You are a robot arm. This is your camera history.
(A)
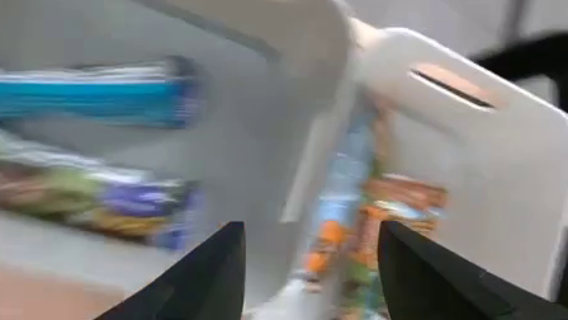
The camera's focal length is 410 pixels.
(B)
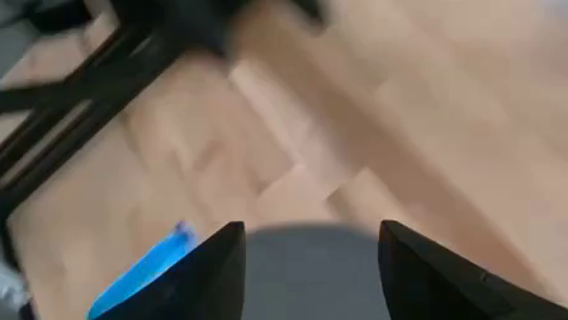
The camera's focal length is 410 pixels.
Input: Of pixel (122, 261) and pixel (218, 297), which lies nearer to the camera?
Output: pixel (218, 297)
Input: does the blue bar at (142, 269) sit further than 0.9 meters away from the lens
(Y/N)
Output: N
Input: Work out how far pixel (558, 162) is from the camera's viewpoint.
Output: 0.284 meters
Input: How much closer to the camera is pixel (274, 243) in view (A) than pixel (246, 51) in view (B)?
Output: 0.228 meters
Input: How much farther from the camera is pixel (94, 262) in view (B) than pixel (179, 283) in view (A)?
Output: 0.342 meters
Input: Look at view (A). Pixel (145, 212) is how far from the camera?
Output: 0.196 meters
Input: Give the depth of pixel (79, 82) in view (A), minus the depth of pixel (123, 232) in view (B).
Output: -0.216 meters
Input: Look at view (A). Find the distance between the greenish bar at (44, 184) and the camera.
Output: 0.181 meters
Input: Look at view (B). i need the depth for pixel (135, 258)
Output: 0.394 meters
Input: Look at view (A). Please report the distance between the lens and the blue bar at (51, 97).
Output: 0.189 meters
